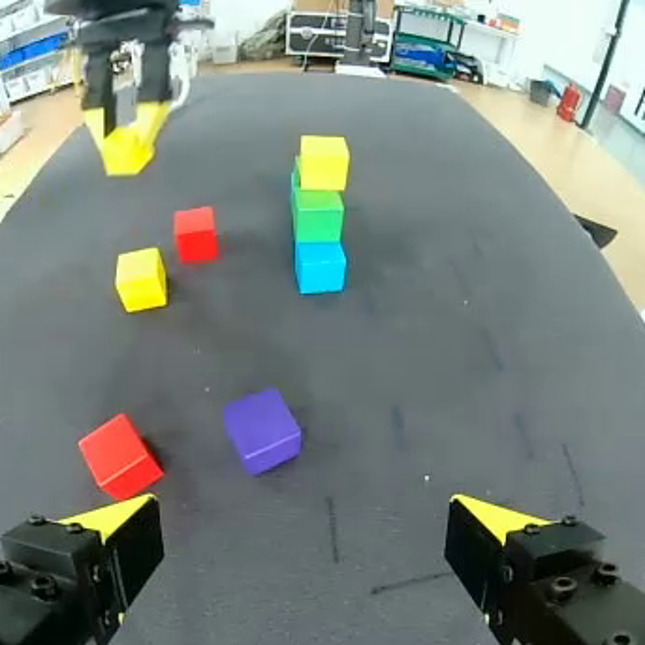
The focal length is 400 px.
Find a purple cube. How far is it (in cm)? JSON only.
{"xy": [262, 427], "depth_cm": 18.8}
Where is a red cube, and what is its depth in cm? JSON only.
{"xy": [125, 469], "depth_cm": 17.0}
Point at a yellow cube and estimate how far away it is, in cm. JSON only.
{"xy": [141, 283], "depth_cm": 24.3}
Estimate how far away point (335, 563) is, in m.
0.18
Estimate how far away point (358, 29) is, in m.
1.88
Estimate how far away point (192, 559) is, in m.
0.17
